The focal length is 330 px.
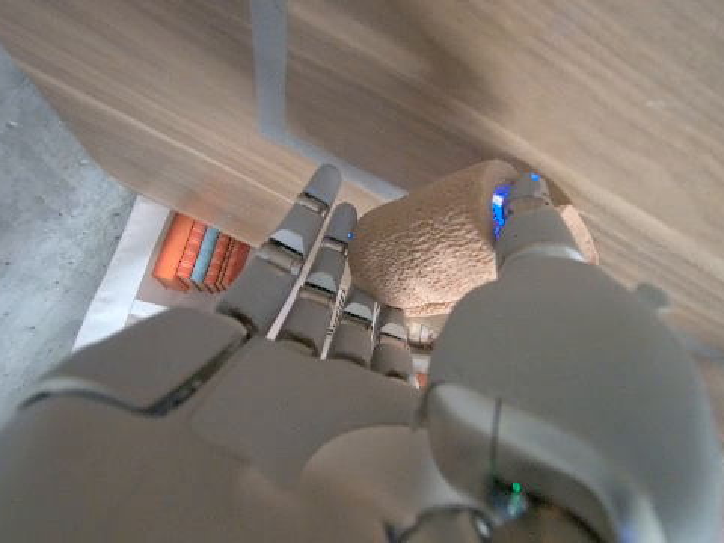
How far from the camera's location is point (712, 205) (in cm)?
16.1

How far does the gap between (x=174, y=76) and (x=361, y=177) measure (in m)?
0.136

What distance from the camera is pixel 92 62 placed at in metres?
0.252

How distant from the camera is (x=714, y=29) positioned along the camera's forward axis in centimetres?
11.0

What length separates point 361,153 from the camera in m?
0.226

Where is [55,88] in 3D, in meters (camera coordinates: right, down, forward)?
(-0.256, -0.141, 0.300)

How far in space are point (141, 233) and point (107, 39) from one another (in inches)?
11.11

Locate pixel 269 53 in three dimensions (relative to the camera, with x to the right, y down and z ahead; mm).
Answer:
(-49, -108, 187)

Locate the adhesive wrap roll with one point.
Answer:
[448,240]

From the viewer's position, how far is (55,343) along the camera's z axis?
47.5 centimetres

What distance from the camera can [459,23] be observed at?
0.454 feet

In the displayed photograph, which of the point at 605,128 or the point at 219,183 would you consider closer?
the point at 605,128

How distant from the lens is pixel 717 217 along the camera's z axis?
16.6 centimetres

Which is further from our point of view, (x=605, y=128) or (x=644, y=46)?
(x=605, y=128)

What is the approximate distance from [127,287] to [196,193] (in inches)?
6.39

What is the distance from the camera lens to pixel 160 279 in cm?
45.9

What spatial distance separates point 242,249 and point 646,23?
1.487 ft
